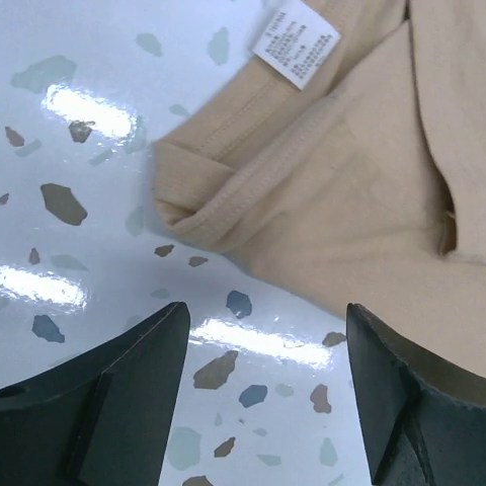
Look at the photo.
Query: Would you say the white tag is less than 80 mm from the gripper's fingertips?
Result: no
